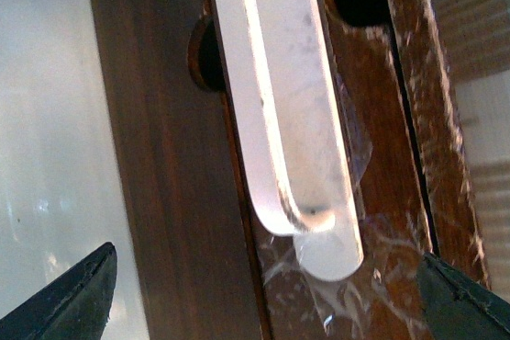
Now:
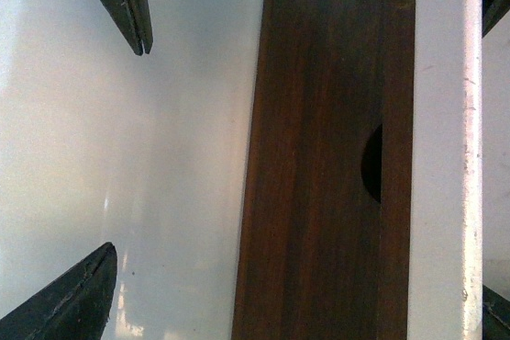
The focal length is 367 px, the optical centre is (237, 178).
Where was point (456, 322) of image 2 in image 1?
on the gripper
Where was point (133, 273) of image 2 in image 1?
[15, 222]
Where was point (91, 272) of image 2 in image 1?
on the gripper
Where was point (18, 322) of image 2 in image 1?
on the gripper
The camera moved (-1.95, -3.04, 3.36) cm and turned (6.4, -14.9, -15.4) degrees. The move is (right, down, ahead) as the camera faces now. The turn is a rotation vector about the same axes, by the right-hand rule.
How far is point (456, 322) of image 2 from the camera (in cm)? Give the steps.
Match in image 1: it moves with the camera, so can't triangulate
Depth by eye ≈ 6.8 cm
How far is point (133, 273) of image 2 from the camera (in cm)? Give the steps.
Match in image 1: (15, 222)
Lens distortion: small
Corrected for the turn = (15, 222) rotated by (-6.4, 14.9, 15.4) degrees = (119, 214)
Parallax in y = 214 - 273 = -59 px
Pixels from centre = 214 - 178 = 36 px
Depth = (focal length × move down - pixels from centre × move ahead) / parallax = (367 × (-3.04) - 36 × 3.36) / (-59) = (-1115.68 - 120.96) / (-59) = -1236.64 / (-59) = 21.0 cm
